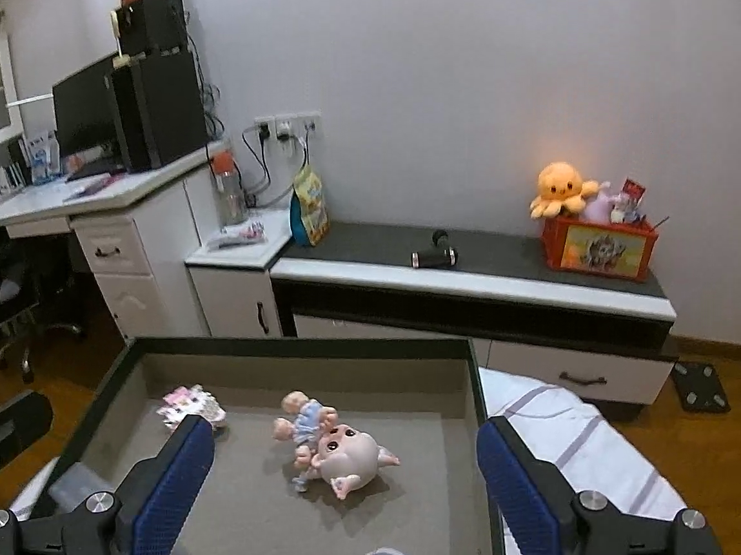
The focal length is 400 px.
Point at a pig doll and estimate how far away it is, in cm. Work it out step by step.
Pixel: (349, 459)
Edge pixels: (333, 491), (370, 434)
Apparent size = √((370 − 333)² + (491 − 434)²) = 68 px
Actual size ≈ 4.1 cm
Depth = focal length × actual size / apparent size = 400 × 4.1 / 68 = 24.1 cm
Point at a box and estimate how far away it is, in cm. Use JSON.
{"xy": [574, 246], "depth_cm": 95.4}
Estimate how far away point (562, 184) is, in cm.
91.0
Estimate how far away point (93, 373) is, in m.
1.426
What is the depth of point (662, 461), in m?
0.849
